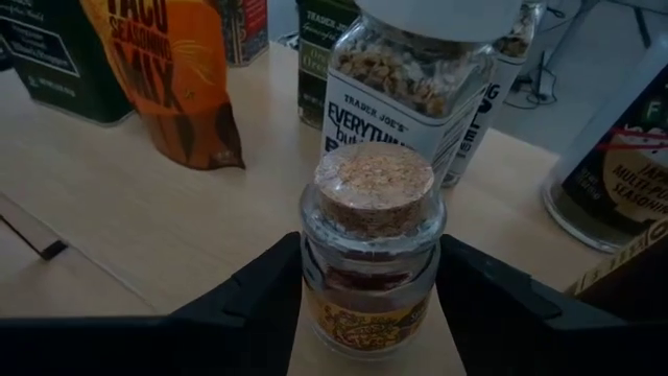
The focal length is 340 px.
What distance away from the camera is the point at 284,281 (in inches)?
3.06

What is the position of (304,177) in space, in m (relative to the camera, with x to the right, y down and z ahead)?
(-0.017, -0.007, 0.174)

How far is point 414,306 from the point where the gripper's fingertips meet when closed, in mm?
25

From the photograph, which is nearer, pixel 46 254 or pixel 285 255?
pixel 285 255

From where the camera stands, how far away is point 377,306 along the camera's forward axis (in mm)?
86

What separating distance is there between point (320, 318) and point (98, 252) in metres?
0.10

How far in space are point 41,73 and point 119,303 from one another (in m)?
0.18

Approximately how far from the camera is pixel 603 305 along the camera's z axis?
0.10 metres

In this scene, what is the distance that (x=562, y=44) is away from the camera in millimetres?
2329

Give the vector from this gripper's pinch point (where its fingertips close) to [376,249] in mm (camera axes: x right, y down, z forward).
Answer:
(-2, -5, -34)

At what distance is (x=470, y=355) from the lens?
0.267 ft

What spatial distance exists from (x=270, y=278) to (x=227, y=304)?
13mm

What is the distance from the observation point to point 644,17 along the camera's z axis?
10.746 feet

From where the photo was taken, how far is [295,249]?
9.1 centimetres

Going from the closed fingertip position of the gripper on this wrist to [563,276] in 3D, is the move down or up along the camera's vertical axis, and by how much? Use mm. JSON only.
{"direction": "down", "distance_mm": 20}

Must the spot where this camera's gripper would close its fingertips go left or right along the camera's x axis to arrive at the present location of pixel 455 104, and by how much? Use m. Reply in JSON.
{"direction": "right", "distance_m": 0.023}

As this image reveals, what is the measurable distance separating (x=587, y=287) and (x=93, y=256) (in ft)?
0.59

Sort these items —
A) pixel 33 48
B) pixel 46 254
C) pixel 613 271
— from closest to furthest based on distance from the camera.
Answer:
pixel 613 271
pixel 33 48
pixel 46 254

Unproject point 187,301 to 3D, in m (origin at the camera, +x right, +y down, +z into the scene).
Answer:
(-0.056, 0.042, 0.126)

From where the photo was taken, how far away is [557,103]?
210.3cm

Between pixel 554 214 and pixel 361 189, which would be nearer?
pixel 361 189

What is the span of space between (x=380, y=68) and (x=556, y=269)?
12.7cm

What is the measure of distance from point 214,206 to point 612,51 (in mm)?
3600

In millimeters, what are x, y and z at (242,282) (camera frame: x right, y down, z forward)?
(-20, 19, 70)

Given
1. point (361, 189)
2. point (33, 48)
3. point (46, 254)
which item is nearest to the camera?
point (361, 189)

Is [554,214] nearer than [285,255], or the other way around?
[285,255]

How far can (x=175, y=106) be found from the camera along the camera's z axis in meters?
0.14
